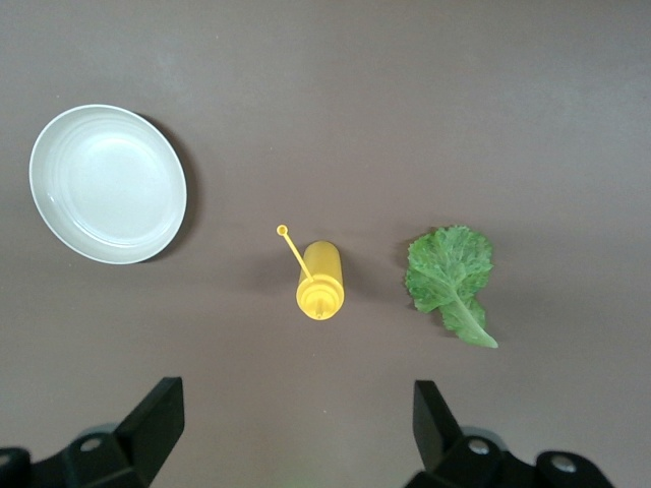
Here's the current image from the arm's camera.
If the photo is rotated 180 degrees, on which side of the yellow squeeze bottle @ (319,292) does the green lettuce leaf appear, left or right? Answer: left
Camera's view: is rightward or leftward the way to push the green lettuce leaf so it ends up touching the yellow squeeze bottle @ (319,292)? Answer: leftward
